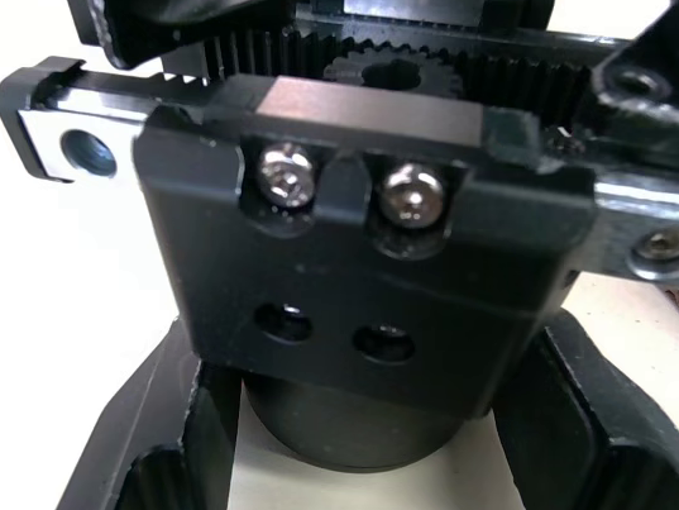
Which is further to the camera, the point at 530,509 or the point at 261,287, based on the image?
the point at 530,509

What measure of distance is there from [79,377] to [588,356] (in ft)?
0.292

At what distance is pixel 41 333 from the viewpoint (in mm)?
102

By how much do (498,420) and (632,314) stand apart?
0.179 ft

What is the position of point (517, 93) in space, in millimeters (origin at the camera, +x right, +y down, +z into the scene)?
(22, -20, 62)

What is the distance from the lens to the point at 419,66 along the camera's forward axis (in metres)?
0.057

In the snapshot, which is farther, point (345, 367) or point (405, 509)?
point (405, 509)

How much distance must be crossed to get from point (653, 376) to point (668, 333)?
0.044 ft

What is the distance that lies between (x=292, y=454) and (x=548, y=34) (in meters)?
0.076

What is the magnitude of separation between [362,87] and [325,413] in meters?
0.042

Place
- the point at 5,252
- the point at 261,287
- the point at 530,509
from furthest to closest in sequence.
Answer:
the point at 5,252 → the point at 530,509 → the point at 261,287

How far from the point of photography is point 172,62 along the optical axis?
0.206ft

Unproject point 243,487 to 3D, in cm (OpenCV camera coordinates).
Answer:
(-1.6, 4.0, 8.4)

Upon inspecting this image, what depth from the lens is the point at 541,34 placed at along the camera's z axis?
0.206 feet

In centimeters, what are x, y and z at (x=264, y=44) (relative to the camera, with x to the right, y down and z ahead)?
(-0.9, -2.6, 6.2)

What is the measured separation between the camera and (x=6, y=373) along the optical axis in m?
0.095

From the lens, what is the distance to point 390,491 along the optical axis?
0.278 ft

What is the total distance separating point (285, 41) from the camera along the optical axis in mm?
62

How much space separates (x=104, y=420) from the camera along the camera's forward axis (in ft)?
0.196

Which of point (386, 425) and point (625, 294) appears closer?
point (386, 425)

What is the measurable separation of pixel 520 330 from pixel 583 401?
0.021 meters

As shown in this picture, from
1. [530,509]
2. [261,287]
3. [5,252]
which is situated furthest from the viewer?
[5,252]

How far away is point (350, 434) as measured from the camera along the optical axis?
2.81 inches
